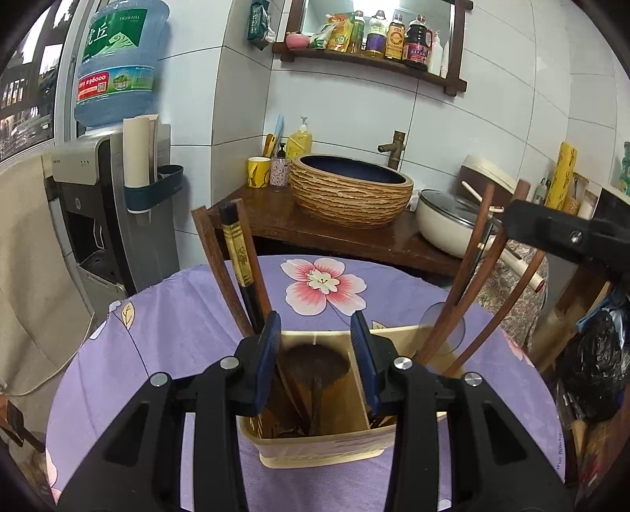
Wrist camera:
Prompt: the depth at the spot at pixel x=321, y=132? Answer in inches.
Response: The camera is 35.0 in from the spot at pixel x=321, y=132.

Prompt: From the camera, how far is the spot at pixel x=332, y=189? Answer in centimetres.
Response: That's 57.4 cm.

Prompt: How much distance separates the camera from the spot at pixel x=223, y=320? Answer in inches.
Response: About 12.6 in from the camera.

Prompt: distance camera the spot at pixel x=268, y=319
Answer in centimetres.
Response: About 11.0 cm.

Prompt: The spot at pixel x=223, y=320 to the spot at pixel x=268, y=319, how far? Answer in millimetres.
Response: Estimated: 245 mm.

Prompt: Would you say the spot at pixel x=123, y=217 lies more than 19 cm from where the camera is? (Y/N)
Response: Y.

